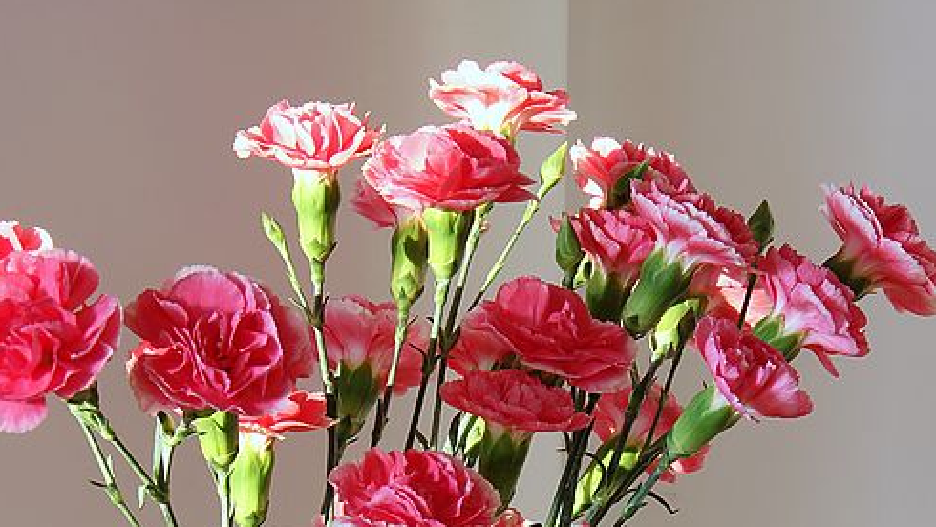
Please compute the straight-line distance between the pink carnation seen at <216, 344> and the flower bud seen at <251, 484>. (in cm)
5.7 centimeters
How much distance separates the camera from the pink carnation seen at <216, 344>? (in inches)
28.6 inches
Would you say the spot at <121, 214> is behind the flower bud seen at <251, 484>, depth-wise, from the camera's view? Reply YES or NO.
YES
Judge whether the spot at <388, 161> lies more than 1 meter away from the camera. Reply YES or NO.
NO
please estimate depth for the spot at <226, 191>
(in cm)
101.4 centimeters
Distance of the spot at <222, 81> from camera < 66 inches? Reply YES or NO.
YES
